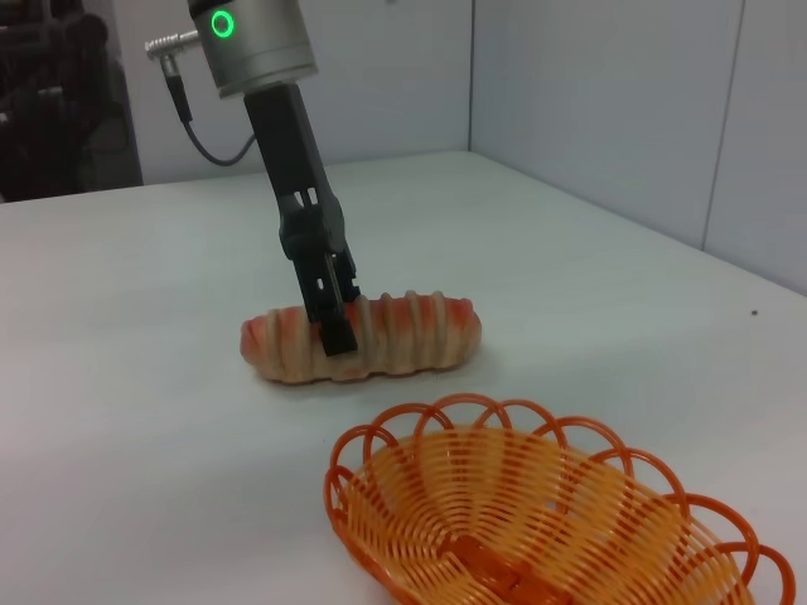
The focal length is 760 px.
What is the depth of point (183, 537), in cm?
33.8
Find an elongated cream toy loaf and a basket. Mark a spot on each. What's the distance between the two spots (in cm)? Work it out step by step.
Elongated cream toy loaf: at (410, 334), depth ≈ 44.8 cm
Basket: at (469, 513), depth ≈ 32.7 cm
Difference in the image plane ≈ 7.6 cm
Depth difference = 44.8 - 32.7 = 12.1 cm
Straight-line distance = √(difference in the image plane² + depth difference²) = √(7.6² + 12.1²) = 14.3 cm
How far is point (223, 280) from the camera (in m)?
0.608
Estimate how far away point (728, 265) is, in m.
0.626
